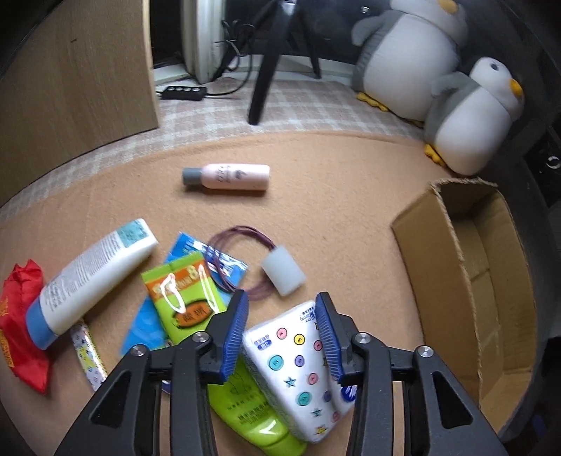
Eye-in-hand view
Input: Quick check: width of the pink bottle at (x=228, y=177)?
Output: 2.2 centimetres
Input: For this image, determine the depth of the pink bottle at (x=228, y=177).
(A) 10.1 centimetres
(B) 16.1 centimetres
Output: B
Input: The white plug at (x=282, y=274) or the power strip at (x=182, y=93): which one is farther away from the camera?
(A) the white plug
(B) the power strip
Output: B
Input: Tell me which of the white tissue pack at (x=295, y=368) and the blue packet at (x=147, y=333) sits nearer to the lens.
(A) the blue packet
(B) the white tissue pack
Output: B
